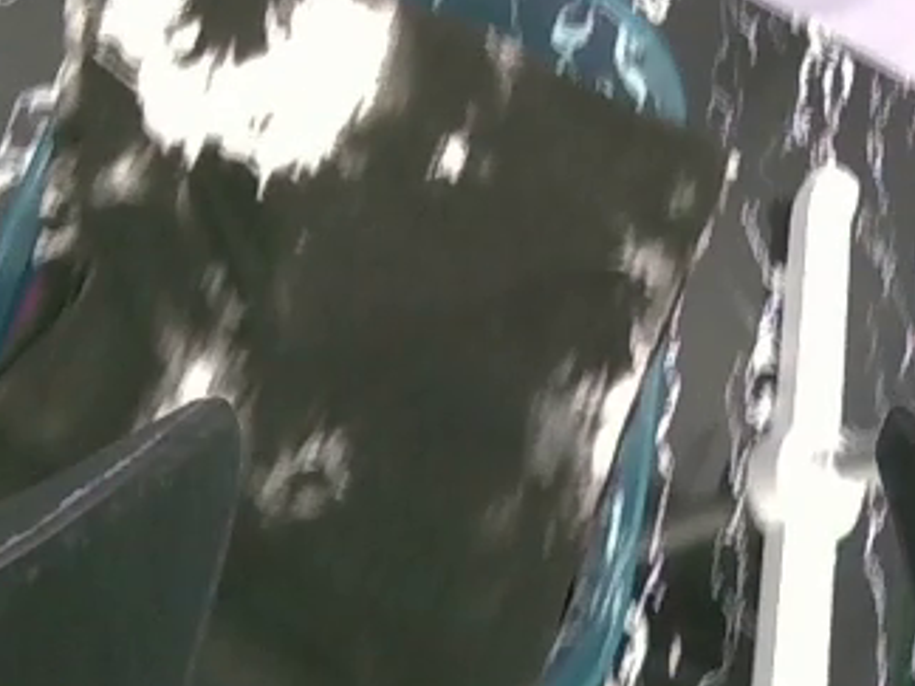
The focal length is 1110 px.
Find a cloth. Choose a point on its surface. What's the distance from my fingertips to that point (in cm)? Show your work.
Where the fingertips would meet: at (568, 424), depth ~ 14.9 cm
Cloth: at (337, 215), depth ~ 40.9 cm
Forward = object depth - fingertip depth = 40.9 - 14.9 = 26.0 cm
Right of the fingertips ~ -8.9 cm
Down from the fingertips ~ -4.4 cm
Total distance = sqrt(forward**2 + right**2 + down**2) = sqrt(26.0**2 + (-8.9)**2 + (-4.4)**2) = 27.8 cm
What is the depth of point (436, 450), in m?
0.394
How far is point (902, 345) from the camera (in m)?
0.657
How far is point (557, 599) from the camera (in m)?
0.378
